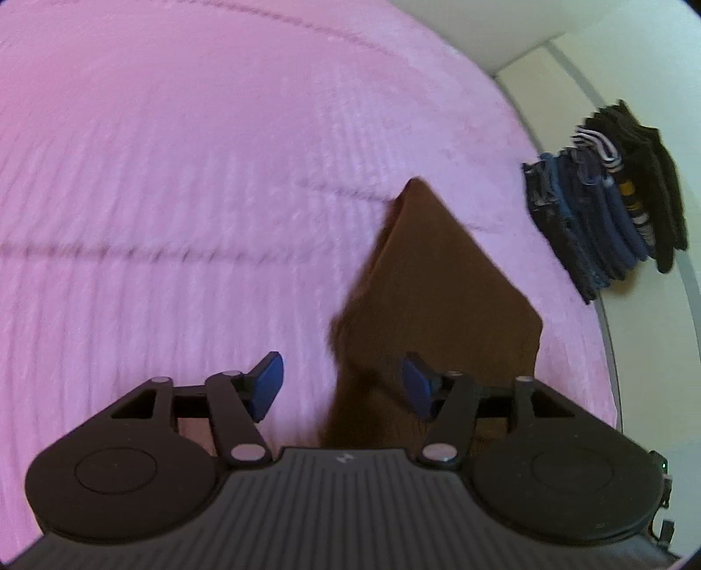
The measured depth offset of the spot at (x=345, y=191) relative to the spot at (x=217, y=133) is 5.7 centimetres.
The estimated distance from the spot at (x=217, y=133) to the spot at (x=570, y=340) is 64.4 centimetres.
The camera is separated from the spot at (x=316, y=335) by 21.2 centimetres.
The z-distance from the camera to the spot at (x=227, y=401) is 8.2 centimetres.
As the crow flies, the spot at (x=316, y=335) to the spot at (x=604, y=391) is 81.1 centimetres.
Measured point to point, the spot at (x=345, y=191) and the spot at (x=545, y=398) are 23.7 centimetres apart.
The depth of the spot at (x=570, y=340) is 50.9 centimetres.
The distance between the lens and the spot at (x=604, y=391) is 59.5 centimetres.
